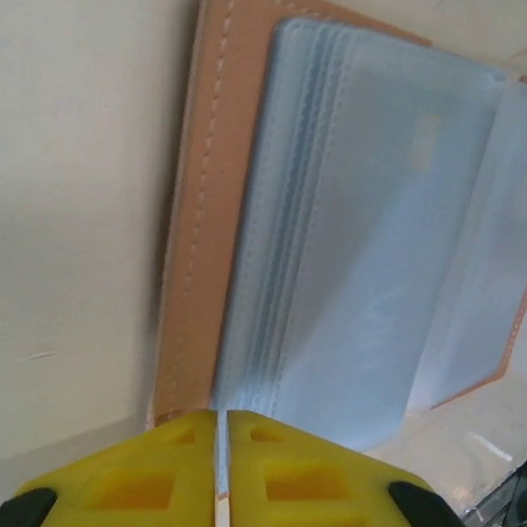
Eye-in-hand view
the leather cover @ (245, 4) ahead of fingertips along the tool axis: 1.2 cm
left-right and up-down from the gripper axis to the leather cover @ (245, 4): right by 0.3 cm; up by 7.4 cm
